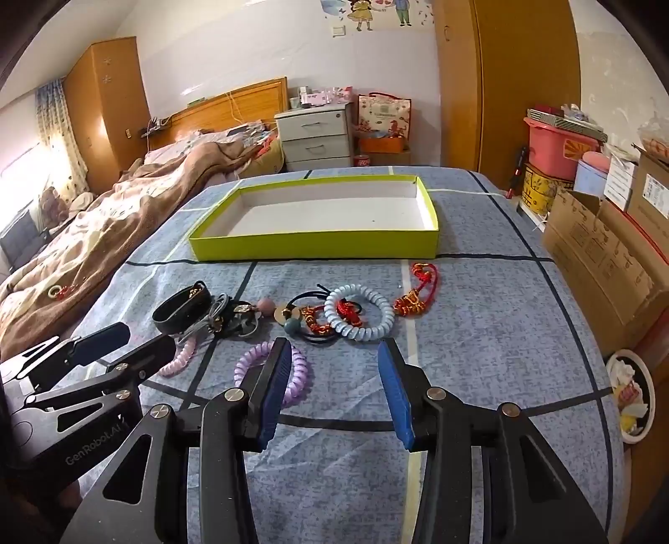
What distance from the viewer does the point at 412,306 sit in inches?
7.55

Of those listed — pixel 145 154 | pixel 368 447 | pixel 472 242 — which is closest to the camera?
pixel 368 447

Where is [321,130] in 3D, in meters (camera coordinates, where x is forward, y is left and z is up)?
(1.225, 0.062, 0.817)

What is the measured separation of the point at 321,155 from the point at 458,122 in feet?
2.569

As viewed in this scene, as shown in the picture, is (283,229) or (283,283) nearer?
(283,283)

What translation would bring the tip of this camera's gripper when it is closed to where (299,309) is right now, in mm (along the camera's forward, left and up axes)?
(84, 29, 13)

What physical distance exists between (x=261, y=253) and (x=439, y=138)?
1803 mm

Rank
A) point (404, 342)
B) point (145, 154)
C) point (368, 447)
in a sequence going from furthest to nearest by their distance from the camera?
point (145, 154), point (404, 342), point (368, 447)

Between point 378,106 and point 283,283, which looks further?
point 378,106

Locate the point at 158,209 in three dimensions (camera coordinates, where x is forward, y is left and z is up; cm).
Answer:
(66.5, 55.8, 23.0)

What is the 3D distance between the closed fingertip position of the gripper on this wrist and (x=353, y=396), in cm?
4.3

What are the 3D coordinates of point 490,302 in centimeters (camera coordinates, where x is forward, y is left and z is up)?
(18.9, -13.3, -1.8)

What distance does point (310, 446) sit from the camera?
12.7 centimetres

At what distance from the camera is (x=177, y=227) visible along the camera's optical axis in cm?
38.2

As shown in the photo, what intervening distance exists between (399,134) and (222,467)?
5.804 ft

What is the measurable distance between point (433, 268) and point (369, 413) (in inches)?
5.47

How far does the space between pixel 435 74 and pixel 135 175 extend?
2249 mm

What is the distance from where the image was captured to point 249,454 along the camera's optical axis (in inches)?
4.87

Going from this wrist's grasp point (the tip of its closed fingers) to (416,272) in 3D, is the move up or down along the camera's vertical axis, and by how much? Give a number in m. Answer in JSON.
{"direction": "up", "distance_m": 0.044}

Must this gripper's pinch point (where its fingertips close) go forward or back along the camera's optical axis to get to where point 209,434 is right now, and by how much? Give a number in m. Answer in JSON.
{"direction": "back", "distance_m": 0.072}

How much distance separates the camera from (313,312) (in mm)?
205

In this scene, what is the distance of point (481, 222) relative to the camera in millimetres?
279

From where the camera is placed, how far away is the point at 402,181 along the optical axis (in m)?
0.333

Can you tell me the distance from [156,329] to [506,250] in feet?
1.241

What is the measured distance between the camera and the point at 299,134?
1.253 metres

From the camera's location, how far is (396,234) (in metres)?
0.227

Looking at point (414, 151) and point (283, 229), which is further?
point (414, 151)
